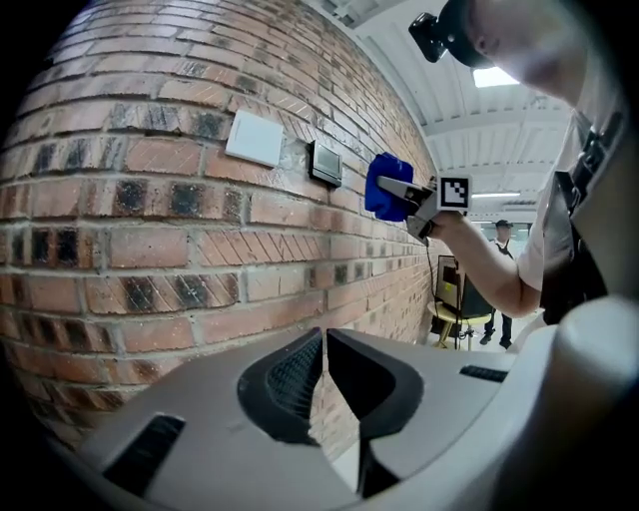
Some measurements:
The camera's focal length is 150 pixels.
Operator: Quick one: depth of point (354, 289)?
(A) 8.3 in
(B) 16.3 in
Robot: B
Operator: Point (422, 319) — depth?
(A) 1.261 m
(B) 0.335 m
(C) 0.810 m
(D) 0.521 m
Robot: A
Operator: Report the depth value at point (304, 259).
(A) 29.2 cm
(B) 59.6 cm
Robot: A
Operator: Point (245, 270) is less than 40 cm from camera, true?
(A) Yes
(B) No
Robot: A
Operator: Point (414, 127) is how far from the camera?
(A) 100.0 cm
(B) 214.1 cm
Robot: A
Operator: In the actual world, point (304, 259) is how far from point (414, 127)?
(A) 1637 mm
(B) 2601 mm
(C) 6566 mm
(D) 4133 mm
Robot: A
